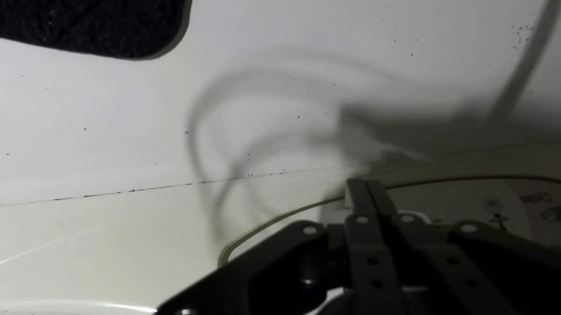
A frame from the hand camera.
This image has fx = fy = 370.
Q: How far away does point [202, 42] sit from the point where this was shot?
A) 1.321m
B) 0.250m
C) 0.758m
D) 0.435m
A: B
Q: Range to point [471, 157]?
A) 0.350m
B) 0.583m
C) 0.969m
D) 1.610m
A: A
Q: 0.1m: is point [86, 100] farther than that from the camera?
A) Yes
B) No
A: A
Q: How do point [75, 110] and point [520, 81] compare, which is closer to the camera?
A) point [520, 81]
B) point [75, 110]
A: B
